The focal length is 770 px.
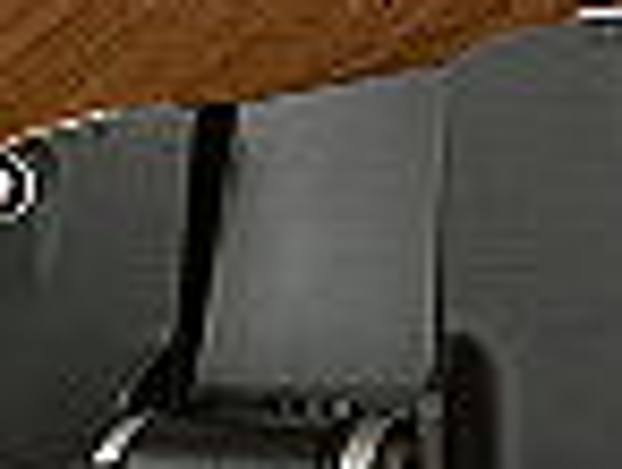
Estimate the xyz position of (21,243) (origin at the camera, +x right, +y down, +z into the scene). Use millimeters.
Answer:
(-233, 7, 617)

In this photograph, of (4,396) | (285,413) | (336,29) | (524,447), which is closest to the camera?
(524,447)

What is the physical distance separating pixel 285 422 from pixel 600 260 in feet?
0.692

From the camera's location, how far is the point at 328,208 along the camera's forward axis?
53.0 centimetres

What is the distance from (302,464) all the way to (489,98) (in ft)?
0.804

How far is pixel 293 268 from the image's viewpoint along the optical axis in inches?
20.93

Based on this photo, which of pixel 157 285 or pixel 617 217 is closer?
pixel 617 217

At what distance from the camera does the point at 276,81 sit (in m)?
0.691

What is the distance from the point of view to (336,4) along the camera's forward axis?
2.678 ft

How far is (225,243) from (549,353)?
0.801ft

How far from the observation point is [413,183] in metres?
0.507

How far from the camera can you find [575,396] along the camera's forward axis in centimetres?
41.2

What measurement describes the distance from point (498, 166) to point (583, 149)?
0.155 feet

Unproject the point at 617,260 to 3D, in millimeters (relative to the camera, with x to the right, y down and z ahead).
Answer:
(166, 14, 419)

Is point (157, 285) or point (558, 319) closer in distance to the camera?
point (558, 319)

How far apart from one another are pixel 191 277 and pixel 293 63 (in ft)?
0.804

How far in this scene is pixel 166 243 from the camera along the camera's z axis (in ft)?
1.805

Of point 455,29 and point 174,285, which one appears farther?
point 455,29

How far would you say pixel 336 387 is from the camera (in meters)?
0.491

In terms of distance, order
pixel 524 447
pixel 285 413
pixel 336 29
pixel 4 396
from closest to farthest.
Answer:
pixel 524 447 → pixel 285 413 → pixel 4 396 → pixel 336 29

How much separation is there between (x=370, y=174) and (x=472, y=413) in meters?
0.177

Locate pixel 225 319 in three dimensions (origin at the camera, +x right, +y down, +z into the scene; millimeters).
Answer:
(-60, 61, 543)

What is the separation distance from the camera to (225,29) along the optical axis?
2.383ft
